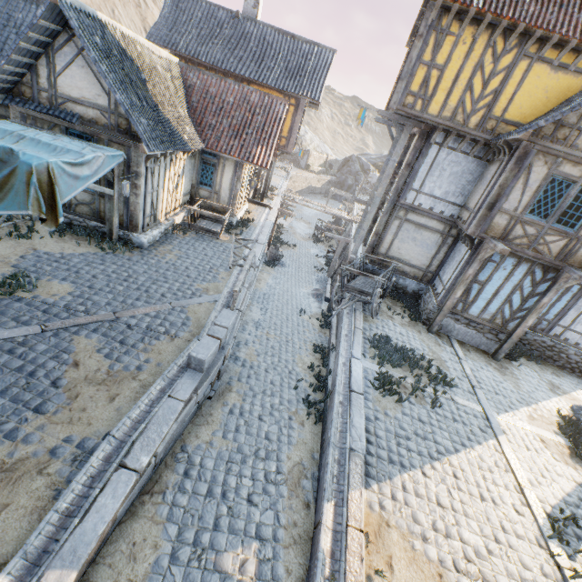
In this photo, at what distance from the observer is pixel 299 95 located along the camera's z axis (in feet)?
55.5

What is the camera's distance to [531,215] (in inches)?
374

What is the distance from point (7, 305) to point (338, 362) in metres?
8.21

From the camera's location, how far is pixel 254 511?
508cm

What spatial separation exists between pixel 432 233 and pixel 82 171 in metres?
12.6

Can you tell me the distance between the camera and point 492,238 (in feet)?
32.1

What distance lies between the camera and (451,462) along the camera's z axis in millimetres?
6582

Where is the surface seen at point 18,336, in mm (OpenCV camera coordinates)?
(-5667, 956, 6055)

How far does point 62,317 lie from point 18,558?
4753 millimetres

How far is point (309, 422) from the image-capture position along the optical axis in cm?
752

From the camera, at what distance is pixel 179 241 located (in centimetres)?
1209

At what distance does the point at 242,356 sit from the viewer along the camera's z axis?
934 centimetres

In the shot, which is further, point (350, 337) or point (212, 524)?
point (350, 337)

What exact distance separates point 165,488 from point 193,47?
20638 millimetres

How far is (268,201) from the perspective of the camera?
22750mm

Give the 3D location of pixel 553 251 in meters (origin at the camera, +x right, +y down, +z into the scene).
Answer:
(8.75, -1.32, 9.70)

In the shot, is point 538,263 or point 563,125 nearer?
point 563,125

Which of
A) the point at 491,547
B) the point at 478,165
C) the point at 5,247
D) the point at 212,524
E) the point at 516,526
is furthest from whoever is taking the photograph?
the point at 478,165

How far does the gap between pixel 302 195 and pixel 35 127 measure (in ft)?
134

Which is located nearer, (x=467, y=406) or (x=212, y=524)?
(x=212, y=524)

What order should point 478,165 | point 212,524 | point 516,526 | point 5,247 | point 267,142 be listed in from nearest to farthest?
point 212,524
point 516,526
point 5,247
point 478,165
point 267,142

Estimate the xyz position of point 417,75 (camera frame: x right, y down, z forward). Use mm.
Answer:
(4387, -7437, 10062)

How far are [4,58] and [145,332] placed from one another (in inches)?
331
